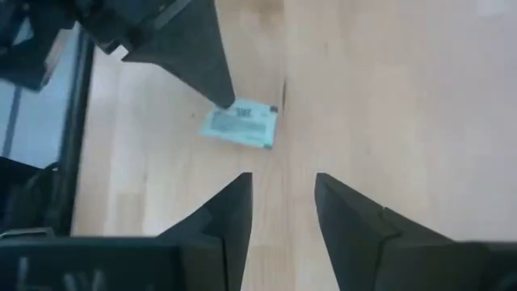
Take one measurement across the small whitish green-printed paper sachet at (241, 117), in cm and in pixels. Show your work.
Actual size ≈ 3.7 cm
Edges: (236, 142), (245, 100)
Size in the image = √((245 − 236)² + (142 − 100)²) = 43 px
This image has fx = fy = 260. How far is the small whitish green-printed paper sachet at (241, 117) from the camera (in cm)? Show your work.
Depth = focal length × actual size ÷ size in the image = 260 × 3.7 ÷ 43 = 22.4 cm
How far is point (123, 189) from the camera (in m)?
0.250
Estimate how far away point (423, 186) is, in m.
0.171
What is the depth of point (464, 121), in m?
0.171
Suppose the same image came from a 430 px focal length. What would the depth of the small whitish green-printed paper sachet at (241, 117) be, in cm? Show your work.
Depth = focal length × actual size ÷ size in the image = 430 × 3.7 ÷ 43 = 37.0 cm
